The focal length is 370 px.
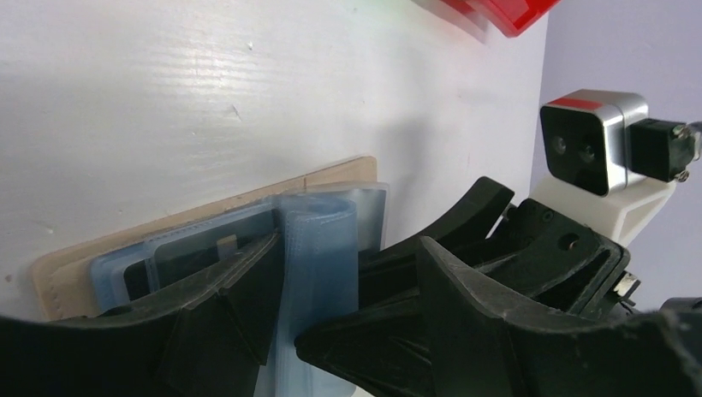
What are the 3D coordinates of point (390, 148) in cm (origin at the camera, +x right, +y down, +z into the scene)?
(2.6, -3.2, 23.6)

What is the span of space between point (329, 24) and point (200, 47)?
0.071 m

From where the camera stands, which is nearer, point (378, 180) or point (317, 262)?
point (317, 262)

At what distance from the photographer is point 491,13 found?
26.7 centimetres

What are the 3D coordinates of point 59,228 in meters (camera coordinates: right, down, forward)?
(-0.080, 0.008, 0.103)

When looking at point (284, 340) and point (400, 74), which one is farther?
point (400, 74)

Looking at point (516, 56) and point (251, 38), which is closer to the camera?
point (251, 38)

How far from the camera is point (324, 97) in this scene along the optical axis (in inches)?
7.16

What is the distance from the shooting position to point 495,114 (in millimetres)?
404

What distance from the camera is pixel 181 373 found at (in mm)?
68

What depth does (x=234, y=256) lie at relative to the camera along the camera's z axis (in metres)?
0.115

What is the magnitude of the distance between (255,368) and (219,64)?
0.104 m

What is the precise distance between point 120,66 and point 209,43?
3.2cm

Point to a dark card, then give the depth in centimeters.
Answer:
(189, 257), 12.9 centimeters

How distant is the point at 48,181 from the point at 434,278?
0.109m

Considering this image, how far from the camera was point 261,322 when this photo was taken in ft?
0.385

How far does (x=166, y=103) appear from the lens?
0.399 feet

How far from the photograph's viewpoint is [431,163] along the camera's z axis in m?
0.288
